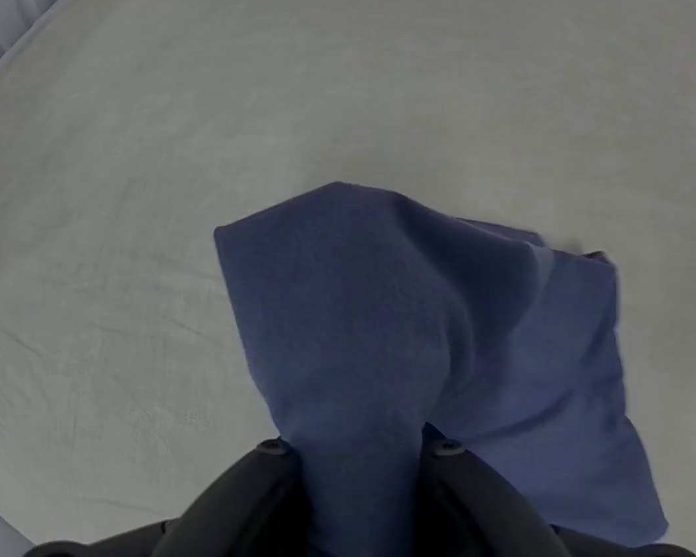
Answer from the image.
**Question:** How much distance separates the camera from the spot at pixel (644, 387), in inches?
**Answer:** around 7.2 inches

**Question:** Taking the spot at pixel (84, 303) as the reference, how far behind it is the spot at pixel (354, 78) in depth, in inches?
**Answer:** around 1.5 inches

**Question:** Using depth, how far is the spot at pixel (556, 414) from the spot at pixel (84, 303), in inches?
**Answer:** around 12.2 inches

**Question:** Q: distance between the spot at pixel (108, 18) and the spot at pixel (408, 178), in inches?
**Answer:** around 17.7 inches

**Question:** Depth estimate for the spot at pixel (108, 18), please. Use inches.
**Answer:** around 13.3 inches

**Question:** Say the depth of the spot at pixel (56, 451). Use inches.
**Answer:** around 7.7 inches

**Question:** How far is the spot at pixel (56, 451) to the spot at pixel (354, 78), in inches?
**Answer:** around 14.0 inches

**Question:** As seen in the photo, which lies farther from the camera: the spot at pixel (408, 178) or the spot at pixel (556, 414)?
**Answer:** the spot at pixel (408, 178)

